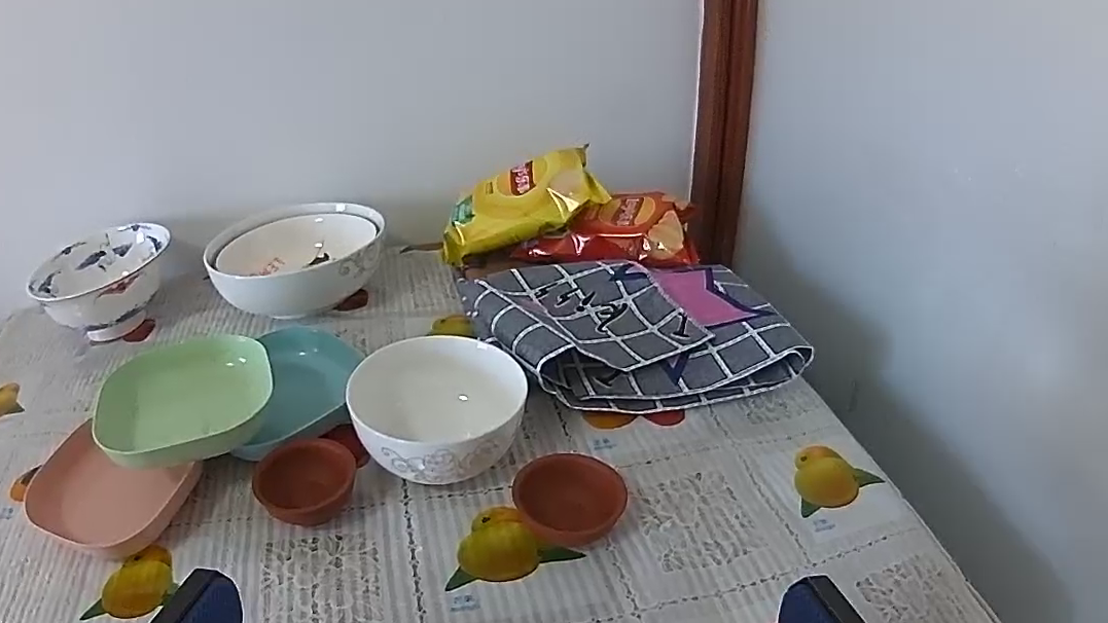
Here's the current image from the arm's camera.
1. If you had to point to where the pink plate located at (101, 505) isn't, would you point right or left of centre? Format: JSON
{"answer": "right"}
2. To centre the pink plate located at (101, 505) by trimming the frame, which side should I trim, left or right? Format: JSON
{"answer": "right"}
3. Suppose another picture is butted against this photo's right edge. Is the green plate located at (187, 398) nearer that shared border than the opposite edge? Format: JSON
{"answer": "no"}
